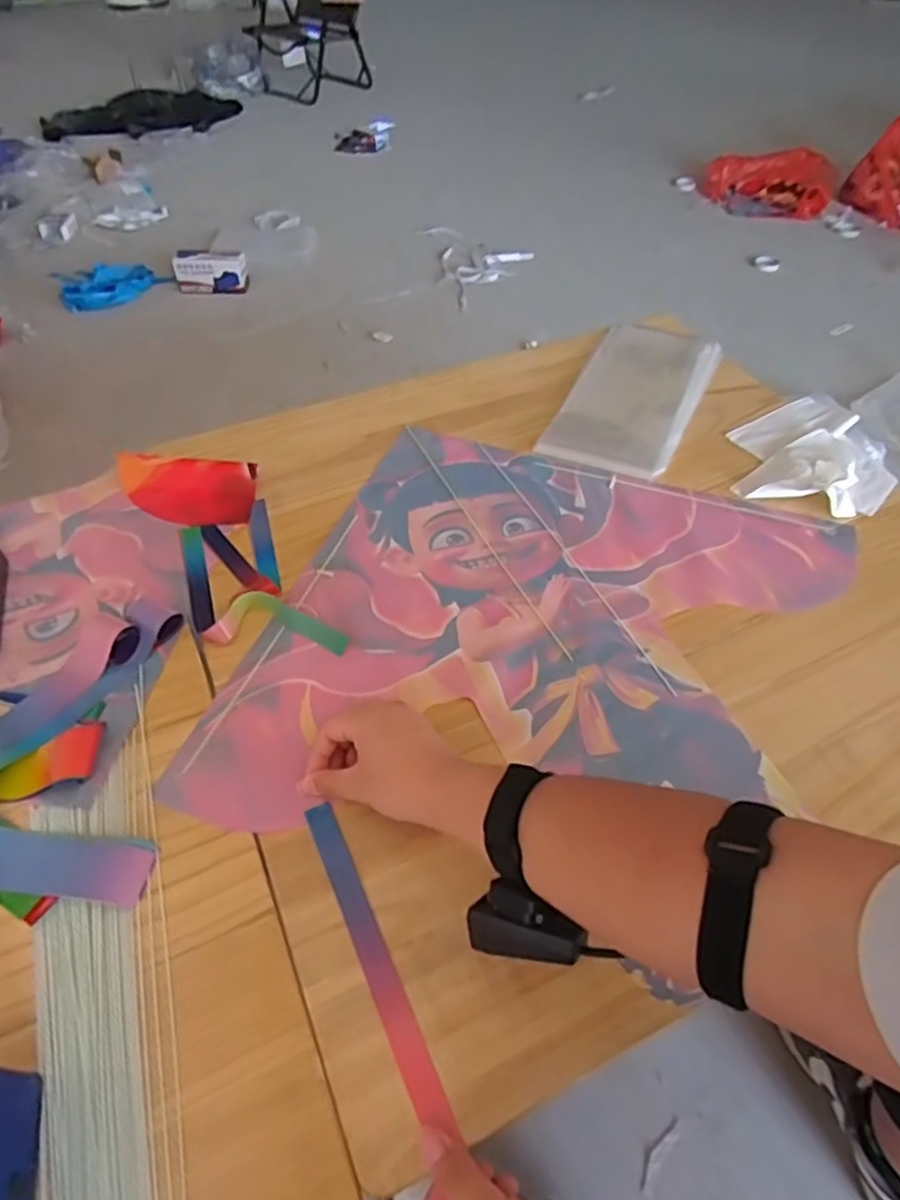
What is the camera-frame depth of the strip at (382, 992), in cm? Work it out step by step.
Edges: (317, 805), (441, 1134)
Actual size across the view ≈ 24.3 cm
Size in the image = sqrt((441 - 317)^2 + (1134 - 805)^2) = 352 px
Focal length ≈ 690 px
Depth = focal length * actual size / size in the image = 690 * 24.3 / 352 = 47.6 cm
